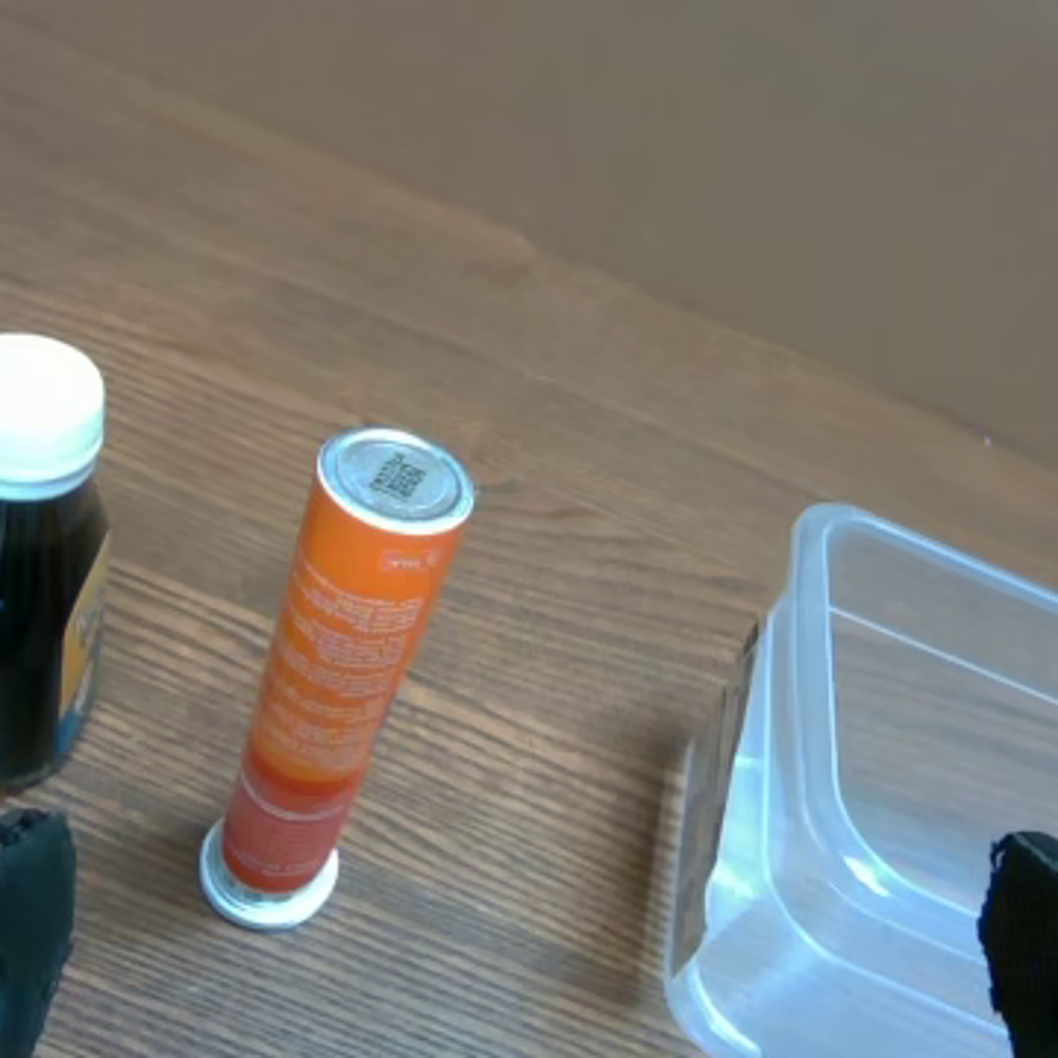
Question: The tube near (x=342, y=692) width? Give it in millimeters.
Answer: 25 mm or so.

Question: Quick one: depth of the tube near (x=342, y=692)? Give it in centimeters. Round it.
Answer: Depth: 18 cm.

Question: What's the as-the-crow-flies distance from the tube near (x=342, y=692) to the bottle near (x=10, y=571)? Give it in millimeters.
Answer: I get 73 mm.

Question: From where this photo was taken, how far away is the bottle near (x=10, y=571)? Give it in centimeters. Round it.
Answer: It's 19 cm away.

